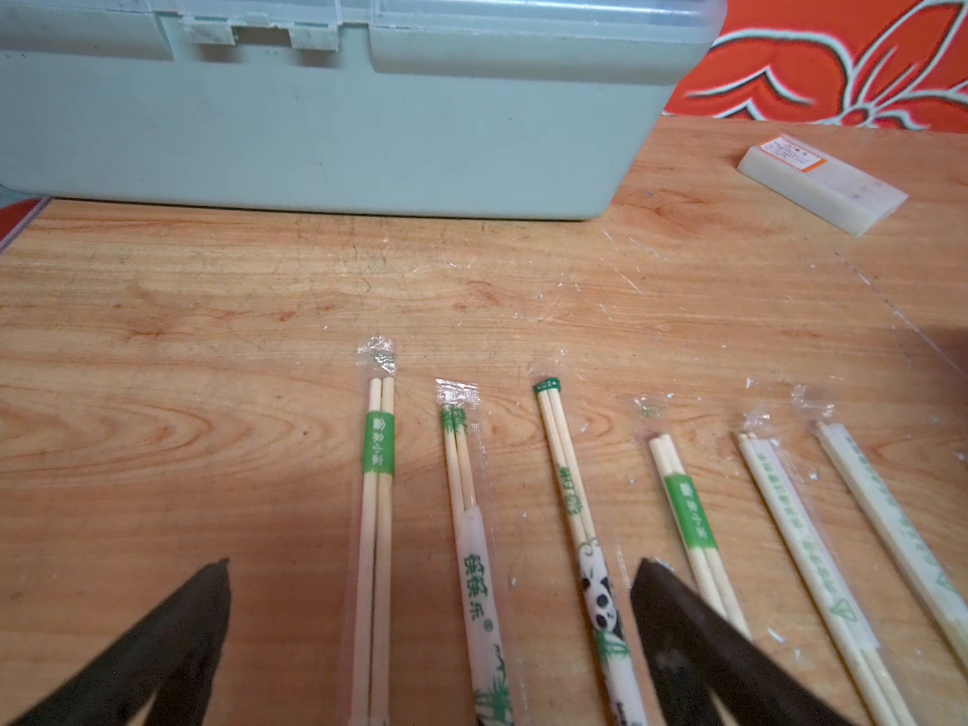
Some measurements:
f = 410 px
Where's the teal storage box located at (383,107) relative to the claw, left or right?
Left.
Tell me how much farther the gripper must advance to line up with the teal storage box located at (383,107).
180 mm.
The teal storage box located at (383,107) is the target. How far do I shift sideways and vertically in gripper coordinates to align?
Left 23 mm and up 99 mm.
